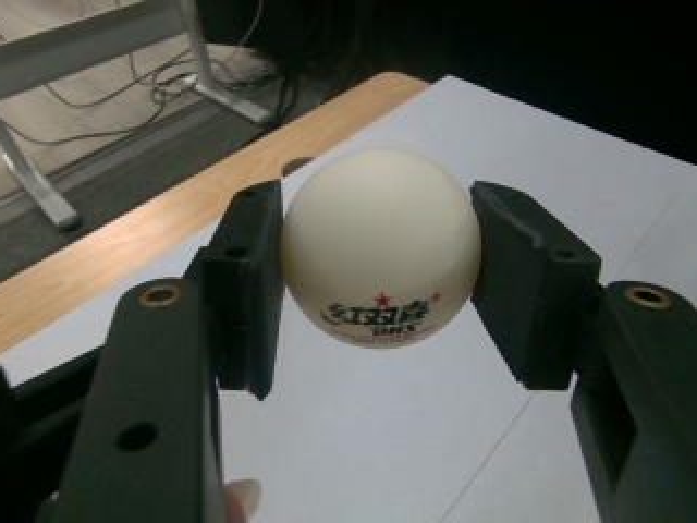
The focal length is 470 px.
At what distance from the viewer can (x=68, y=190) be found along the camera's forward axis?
1534 millimetres

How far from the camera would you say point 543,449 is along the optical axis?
28.6 centimetres

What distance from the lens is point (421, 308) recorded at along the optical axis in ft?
0.315

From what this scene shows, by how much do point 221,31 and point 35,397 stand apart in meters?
2.058

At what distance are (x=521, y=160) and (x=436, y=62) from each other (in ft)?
3.769

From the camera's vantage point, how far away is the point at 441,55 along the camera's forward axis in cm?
148.4

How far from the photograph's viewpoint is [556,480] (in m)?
0.273

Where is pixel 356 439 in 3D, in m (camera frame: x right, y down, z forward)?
(0.005, 0.109, 0.290)

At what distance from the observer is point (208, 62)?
6.103 ft

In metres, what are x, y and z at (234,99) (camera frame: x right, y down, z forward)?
(-0.460, -0.652, 1.882)

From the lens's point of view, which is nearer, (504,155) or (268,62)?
(504,155)

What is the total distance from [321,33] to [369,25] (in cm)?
32.7

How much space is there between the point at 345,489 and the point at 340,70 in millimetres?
1543

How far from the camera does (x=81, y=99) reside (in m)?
1.957

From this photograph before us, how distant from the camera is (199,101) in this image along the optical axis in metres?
1.940

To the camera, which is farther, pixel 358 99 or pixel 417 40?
pixel 417 40

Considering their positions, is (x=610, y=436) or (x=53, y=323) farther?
(x=53, y=323)

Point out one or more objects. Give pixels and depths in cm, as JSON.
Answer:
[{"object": "ball", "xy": [382, 245], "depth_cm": 9.2}]
